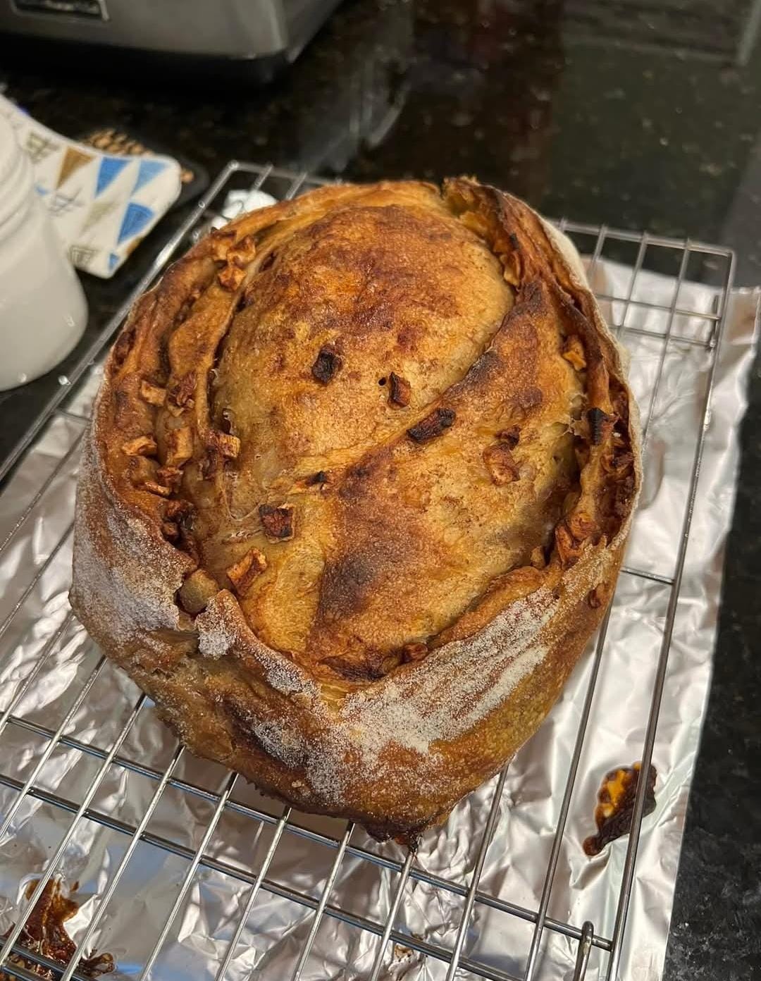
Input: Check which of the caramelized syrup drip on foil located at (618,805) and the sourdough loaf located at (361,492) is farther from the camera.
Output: caramelized syrup drip on foil
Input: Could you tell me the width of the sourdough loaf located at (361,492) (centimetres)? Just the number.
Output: 17.8
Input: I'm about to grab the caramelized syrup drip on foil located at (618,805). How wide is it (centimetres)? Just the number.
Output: 1.9
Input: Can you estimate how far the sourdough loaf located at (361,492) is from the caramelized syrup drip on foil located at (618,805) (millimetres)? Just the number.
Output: 160
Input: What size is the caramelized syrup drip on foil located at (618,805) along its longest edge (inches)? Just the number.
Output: 1.5
